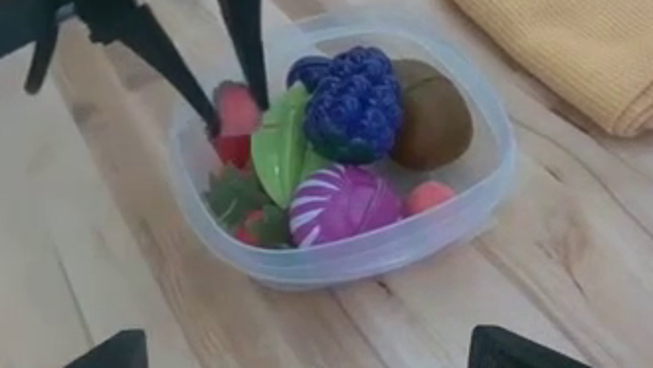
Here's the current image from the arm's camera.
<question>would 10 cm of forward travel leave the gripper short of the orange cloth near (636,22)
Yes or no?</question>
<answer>Yes</answer>
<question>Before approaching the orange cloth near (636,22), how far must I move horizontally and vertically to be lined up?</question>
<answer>21.5 cm to the right / 4.5 cm up</answer>
